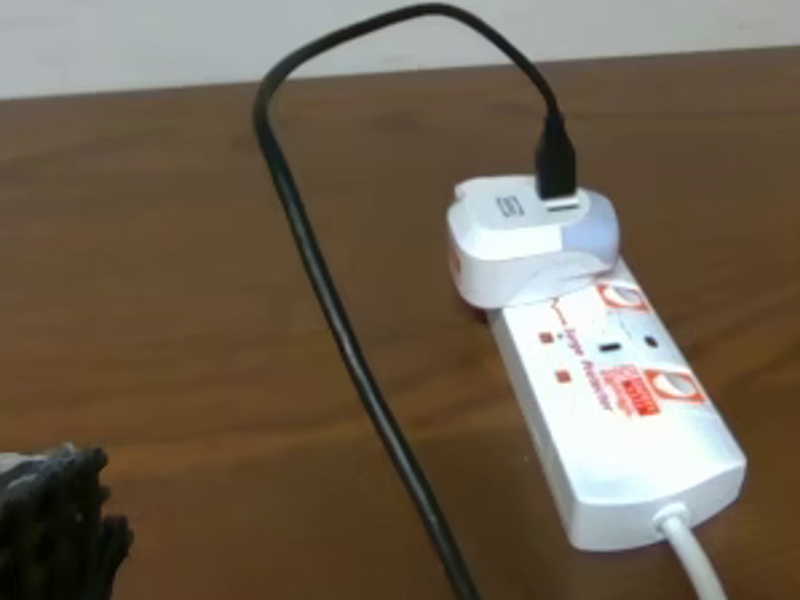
The distance between the lens and the white adapter located at (528, 242) is 34.9 cm.
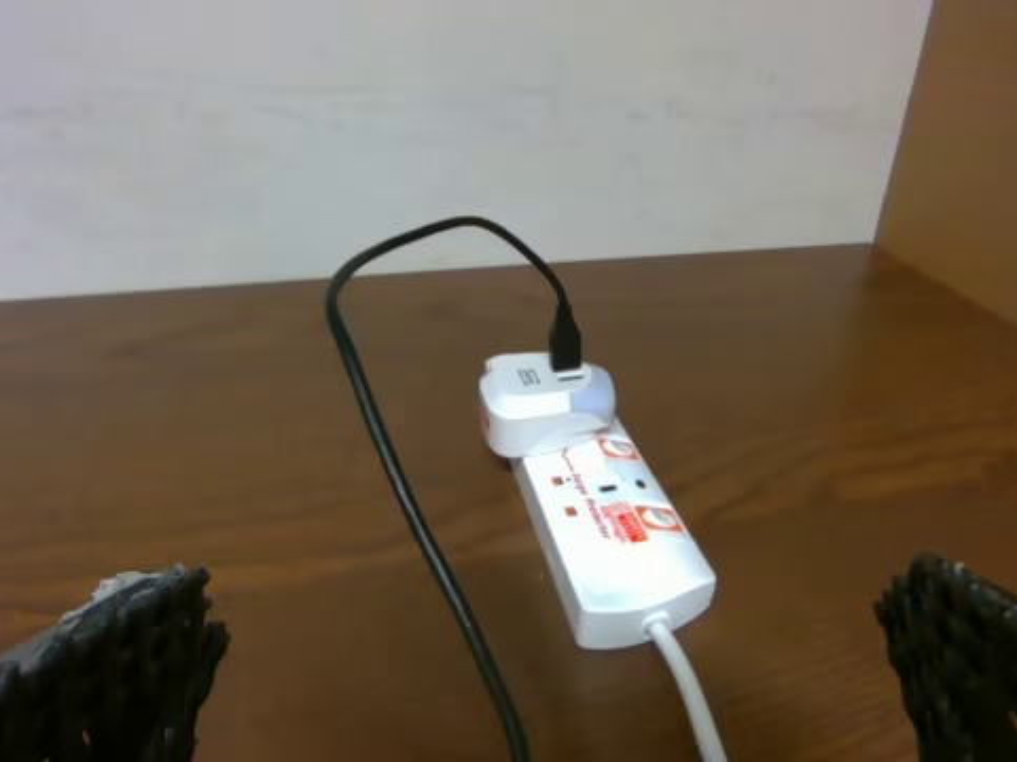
The distance between the lens and the white adapter located at (543, 405) is 34.9 cm.
